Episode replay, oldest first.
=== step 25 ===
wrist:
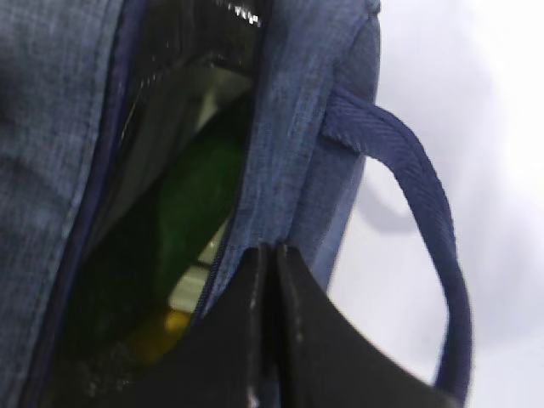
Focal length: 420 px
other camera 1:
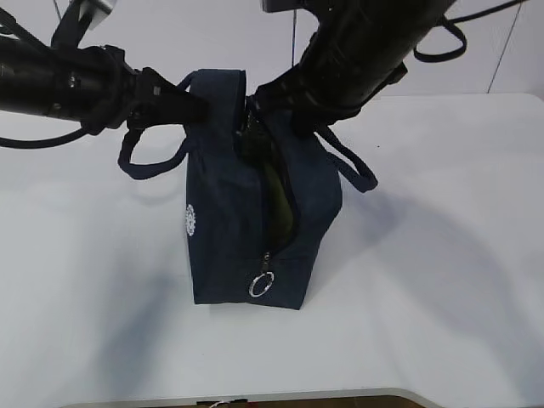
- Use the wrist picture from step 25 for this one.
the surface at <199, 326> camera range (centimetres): 7.9
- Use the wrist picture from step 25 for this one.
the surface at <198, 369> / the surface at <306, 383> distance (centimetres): 1.7
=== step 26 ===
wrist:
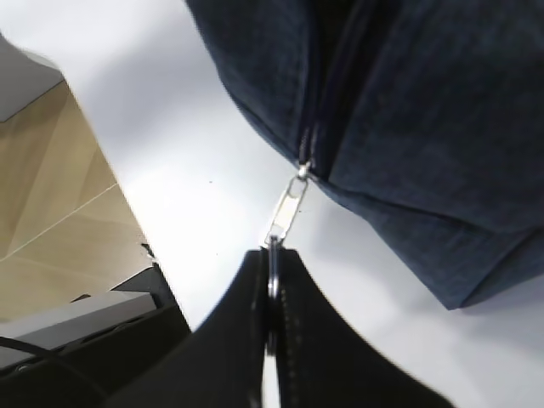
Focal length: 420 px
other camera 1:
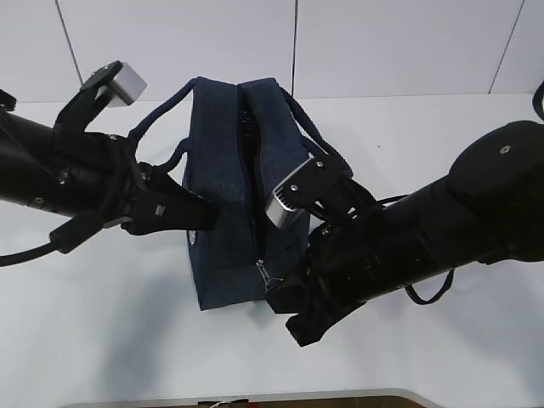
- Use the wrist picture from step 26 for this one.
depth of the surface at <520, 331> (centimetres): 17.0
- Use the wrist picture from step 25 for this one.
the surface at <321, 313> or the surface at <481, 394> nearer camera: surface at <321, 313>
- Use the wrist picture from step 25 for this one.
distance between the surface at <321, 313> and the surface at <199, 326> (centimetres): 2.4
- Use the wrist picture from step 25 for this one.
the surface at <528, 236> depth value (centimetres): 29.0
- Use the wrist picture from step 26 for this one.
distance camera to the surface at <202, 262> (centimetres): 20.6
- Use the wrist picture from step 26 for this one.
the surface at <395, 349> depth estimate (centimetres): 17.8
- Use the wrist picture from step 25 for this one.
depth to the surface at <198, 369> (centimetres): 6.5
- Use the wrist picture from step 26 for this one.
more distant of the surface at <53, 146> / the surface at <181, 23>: surface at <53, 146>
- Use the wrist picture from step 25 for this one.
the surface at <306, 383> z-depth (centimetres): 6.1
